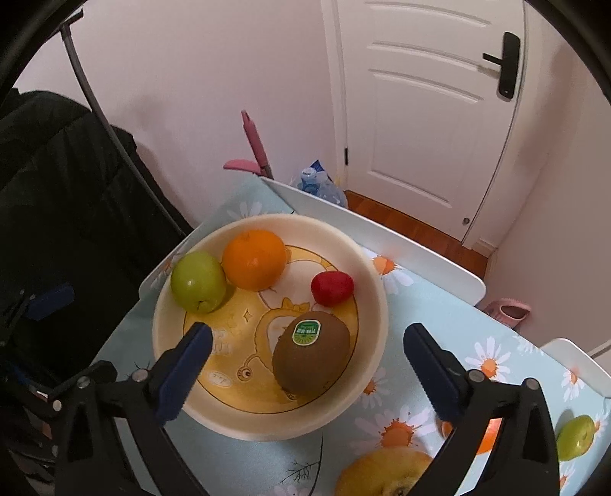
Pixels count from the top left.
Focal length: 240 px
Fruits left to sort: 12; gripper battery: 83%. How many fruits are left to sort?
There are 12 fruits left to sort.

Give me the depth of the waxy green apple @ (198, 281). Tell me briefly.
Roughly 17.5 centimeters from the viewpoint.

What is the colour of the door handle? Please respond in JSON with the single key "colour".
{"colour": "black"}

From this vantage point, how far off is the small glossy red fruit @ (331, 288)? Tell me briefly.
Looks like 18.3 centimeters.

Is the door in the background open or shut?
The door in the background is shut.

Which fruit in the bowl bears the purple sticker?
No fruit in the bowl bears a purple sticker; the sticker on the brown kiwi is green.

